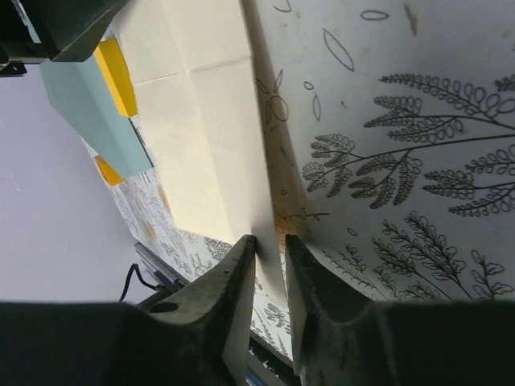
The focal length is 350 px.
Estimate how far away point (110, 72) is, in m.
0.229
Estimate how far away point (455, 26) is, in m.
0.064
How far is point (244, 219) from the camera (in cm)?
16.8
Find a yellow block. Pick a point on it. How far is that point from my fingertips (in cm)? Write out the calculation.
Where the fingertips would meet: pixel (270, 239), depth ≈ 14.9 cm
Yellow block: pixel (112, 177), depth ≈ 42.3 cm
Ahead = object depth - fingertip depth = 42.3 - 14.9 = 27.4 cm
Right of the fingertips ≈ -19.5 cm
Down from the fingertips ≈ -4.2 cm
Distance = √(ahead² + right² + down²) = √(27.4² + (-19.5)² + (-4.2)²) = 33.9 cm
